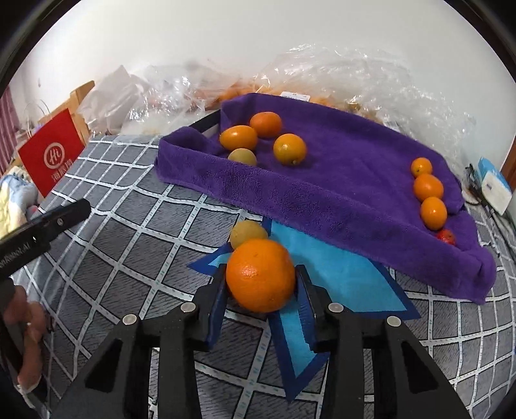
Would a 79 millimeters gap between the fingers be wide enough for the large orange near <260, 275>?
Yep
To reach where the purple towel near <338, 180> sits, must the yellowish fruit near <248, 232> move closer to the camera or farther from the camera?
Farther
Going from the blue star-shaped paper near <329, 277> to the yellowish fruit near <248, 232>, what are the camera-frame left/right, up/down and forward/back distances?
55 millimeters left, 31 millimeters up, 0 millimeters forward
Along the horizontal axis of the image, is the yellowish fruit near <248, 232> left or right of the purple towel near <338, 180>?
Left
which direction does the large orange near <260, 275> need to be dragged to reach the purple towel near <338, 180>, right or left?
Right
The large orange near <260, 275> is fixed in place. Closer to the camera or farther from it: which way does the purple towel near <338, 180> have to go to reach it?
Closer
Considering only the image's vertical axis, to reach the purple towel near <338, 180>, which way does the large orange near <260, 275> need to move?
Up
